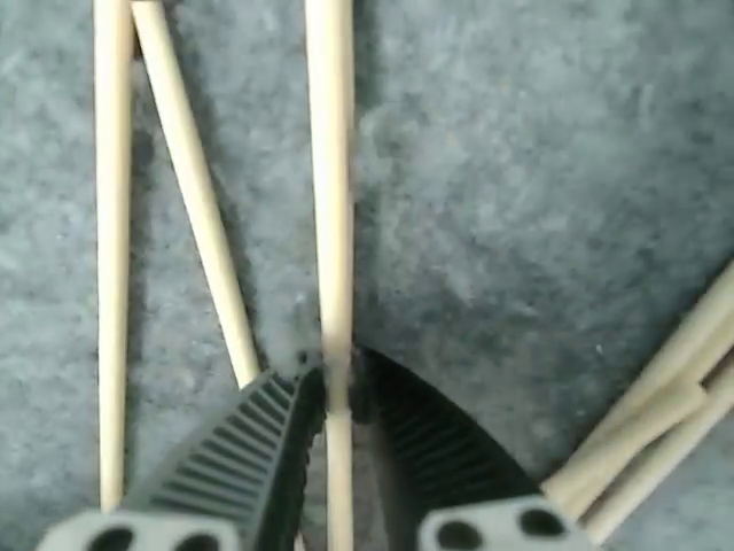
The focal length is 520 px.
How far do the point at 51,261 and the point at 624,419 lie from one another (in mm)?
132

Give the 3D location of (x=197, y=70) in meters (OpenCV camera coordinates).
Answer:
(-0.030, -0.037, 0.092)

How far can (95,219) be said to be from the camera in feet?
0.351

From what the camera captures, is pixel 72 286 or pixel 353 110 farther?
pixel 72 286

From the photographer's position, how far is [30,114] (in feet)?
0.319

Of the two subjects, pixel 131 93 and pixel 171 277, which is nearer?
pixel 131 93

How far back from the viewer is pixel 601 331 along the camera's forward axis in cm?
11.4

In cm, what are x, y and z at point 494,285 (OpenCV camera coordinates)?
(2.7, 0.2, 11.0)

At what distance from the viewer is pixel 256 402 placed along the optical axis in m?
0.103

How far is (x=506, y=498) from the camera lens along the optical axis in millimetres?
79

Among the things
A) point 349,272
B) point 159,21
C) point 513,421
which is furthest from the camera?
point 513,421

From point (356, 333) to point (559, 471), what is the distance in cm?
6.4

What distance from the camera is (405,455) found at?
0.296 ft

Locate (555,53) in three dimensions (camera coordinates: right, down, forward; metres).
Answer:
(0.032, -0.038, 0.088)

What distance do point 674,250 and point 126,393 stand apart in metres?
0.129

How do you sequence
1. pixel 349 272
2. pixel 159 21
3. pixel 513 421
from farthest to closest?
pixel 513 421
pixel 349 272
pixel 159 21

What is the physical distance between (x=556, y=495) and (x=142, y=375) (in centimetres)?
10.7

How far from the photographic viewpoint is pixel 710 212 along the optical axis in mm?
101

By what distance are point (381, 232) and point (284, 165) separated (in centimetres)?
2.3

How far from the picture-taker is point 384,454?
3.67 inches

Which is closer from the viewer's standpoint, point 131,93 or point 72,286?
point 131,93

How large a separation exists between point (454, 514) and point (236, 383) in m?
0.069

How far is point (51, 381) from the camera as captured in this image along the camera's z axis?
12.9 centimetres
